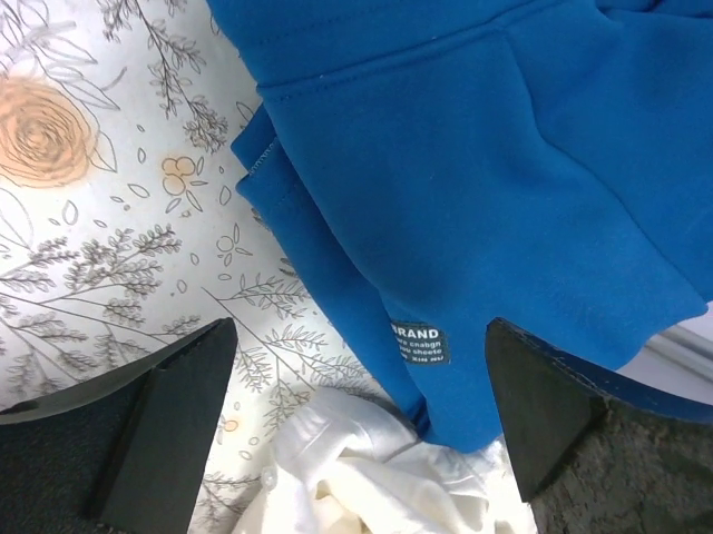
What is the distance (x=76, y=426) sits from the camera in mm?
68

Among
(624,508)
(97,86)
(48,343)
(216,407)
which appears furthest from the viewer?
(48,343)

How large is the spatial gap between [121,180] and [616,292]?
0.916 ft

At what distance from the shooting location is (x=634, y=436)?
6.7cm

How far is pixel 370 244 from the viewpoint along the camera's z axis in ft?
0.64

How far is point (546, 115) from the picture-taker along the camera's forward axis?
8.23 inches

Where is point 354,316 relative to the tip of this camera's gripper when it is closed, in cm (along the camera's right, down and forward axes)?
(-0.2, 0.6, 9.3)

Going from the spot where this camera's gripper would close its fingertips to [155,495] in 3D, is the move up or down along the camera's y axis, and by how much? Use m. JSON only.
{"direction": "down", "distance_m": 0.029}

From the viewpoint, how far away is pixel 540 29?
7.11 inches

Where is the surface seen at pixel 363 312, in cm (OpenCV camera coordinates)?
(0.2, 2.2, 24.2)

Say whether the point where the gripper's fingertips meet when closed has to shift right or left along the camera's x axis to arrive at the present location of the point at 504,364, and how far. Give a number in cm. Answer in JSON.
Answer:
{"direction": "right", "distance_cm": 4.3}

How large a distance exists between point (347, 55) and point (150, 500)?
0.15 metres

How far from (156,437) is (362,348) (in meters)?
0.17

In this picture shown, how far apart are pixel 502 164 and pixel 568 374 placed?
5.35 inches

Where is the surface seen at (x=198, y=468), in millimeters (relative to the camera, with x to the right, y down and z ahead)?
(-44, 54, 118)

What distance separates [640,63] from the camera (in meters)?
0.23

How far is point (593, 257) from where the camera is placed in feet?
0.83

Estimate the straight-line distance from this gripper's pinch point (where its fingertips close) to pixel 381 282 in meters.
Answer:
0.06

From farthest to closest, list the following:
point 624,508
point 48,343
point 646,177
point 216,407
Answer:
point 646,177 > point 48,343 > point 216,407 > point 624,508

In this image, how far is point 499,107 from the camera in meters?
0.19

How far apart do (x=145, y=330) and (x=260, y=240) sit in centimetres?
7.1

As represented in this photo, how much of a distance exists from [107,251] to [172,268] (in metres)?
0.03

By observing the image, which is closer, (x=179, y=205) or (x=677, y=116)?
(x=179, y=205)

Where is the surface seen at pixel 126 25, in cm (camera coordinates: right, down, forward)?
(-8.8, -9.3, 16.2)

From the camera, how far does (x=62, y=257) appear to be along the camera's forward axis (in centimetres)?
18.3

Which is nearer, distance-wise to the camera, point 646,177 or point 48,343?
point 48,343

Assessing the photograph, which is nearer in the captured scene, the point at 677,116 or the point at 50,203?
the point at 50,203
